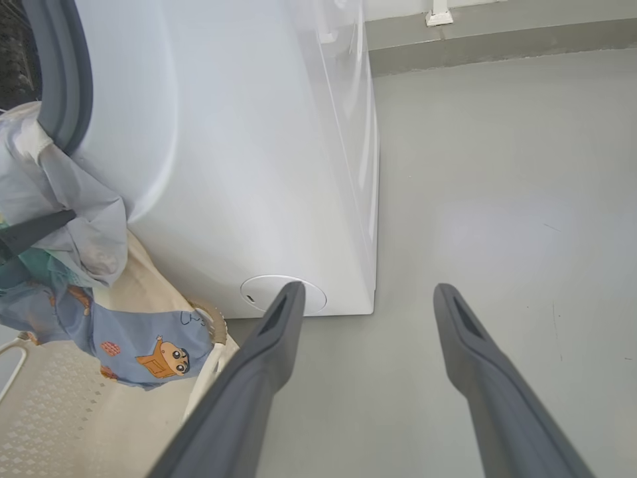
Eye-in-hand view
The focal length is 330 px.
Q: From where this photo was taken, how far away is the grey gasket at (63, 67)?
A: 228 mm
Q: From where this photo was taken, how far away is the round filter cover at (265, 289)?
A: 402 mm
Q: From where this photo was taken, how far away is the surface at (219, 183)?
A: 269 mm
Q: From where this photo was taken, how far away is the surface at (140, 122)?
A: 256 mm
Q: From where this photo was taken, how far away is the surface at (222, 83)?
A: 202 mm
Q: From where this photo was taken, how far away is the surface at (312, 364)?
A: 426 mm
